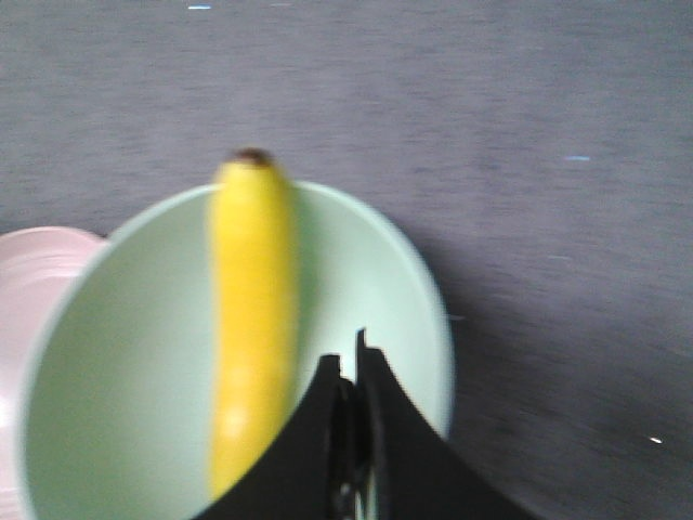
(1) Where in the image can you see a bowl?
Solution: x=131, y=369
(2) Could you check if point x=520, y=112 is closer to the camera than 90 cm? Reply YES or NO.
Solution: YES
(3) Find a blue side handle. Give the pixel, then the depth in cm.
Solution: blue side handle not visible
